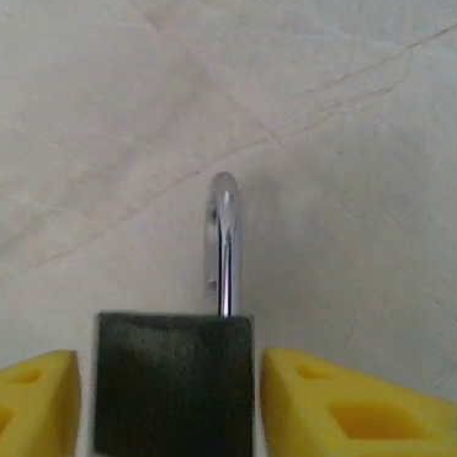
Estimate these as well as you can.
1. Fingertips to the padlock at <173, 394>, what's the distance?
approximately 0.008 m
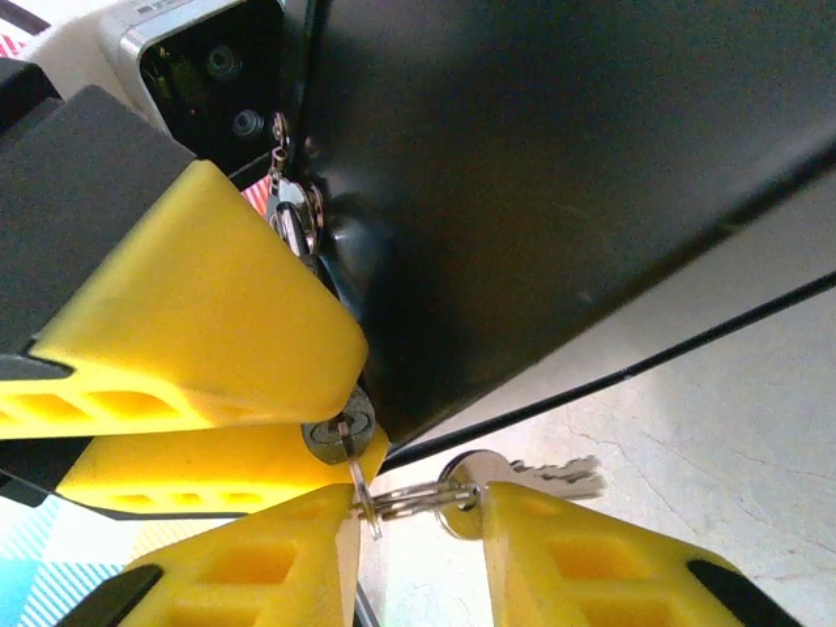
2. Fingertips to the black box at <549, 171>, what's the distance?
approximately 0.066 m
